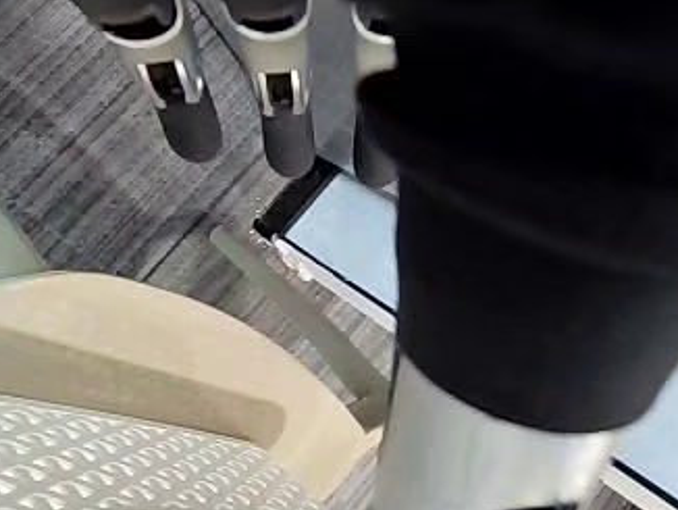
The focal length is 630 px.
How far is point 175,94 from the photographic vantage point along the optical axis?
15.3cm

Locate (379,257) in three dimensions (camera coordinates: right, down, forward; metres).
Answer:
(0.048, 0.003, 0.748)

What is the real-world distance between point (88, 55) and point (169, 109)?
514 millimetres

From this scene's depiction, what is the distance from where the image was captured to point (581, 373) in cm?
4.5

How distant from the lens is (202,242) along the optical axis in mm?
786

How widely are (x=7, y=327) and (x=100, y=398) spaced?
0.055 meters

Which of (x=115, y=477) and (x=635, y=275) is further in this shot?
(x=115, y=477)

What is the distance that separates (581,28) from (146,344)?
0.278 metres

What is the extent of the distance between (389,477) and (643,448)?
471mm

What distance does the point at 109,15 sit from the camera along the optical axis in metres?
0.096

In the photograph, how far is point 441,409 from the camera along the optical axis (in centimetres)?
6.0

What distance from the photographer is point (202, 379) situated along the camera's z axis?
319mm

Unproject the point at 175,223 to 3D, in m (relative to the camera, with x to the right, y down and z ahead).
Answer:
(-0.194, -0.036, 0.749)

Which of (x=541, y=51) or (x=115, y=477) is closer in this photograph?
(x=541, y=51)

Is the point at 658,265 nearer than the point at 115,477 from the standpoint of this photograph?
Yes

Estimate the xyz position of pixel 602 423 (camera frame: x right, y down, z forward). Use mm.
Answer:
(20, 13, 47)

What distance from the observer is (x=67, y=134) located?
24.69 inches

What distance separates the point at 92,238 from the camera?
68.6 cm

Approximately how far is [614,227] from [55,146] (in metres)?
0.661

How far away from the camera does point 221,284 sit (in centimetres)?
83.3
